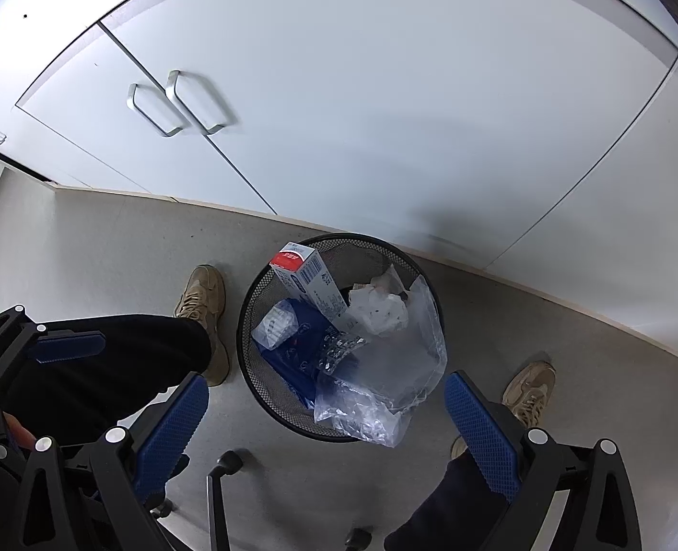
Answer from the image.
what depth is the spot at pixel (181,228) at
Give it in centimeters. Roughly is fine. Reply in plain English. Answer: The spot at pixel (181,228) sits about 80 centimeters away.
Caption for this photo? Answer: Looking down into a mesh waste bin
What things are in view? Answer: Mesh bin, plastic wrappers, small box, white cabinets, shoes, gripper fingers
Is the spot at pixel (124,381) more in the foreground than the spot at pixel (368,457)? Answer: yes
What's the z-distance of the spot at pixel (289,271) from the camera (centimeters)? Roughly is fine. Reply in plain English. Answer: I'd estimate 33 centimeters.
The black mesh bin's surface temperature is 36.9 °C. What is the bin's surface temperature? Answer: The bin's surface temperature is 36.9 °C.
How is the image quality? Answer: The photo is fairly clear and evenly lit, with some wide-angle distortion.
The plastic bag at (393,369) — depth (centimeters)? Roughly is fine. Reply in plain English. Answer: 32 centimeters or so.
